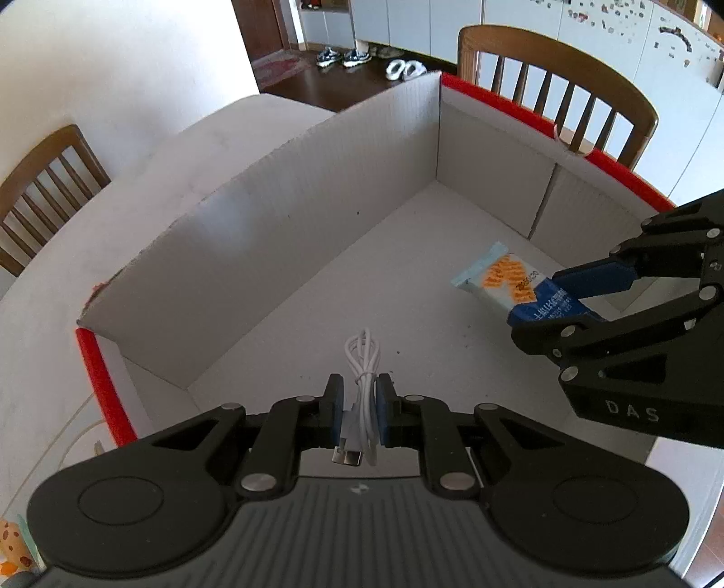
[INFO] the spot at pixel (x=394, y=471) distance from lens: 0.18 meters.
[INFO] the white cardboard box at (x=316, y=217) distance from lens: 0.21 meters.
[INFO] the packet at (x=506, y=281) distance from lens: 0.18 meters.
